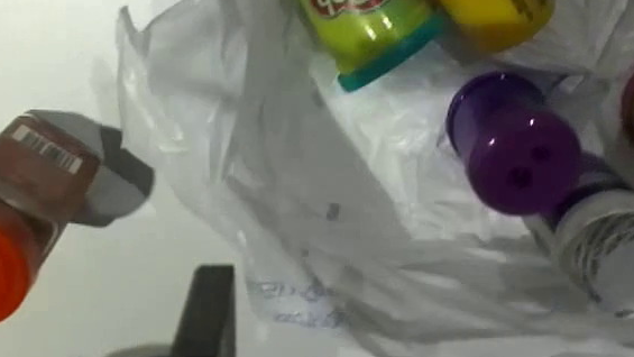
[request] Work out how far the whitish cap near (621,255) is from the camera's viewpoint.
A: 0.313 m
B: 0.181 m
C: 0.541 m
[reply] A
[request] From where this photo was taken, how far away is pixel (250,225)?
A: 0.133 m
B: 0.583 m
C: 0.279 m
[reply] C
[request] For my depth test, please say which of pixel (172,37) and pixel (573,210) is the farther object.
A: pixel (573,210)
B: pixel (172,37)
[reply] A
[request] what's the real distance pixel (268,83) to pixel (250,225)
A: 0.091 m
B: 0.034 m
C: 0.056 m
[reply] A
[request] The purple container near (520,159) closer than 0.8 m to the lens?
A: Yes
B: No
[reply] A
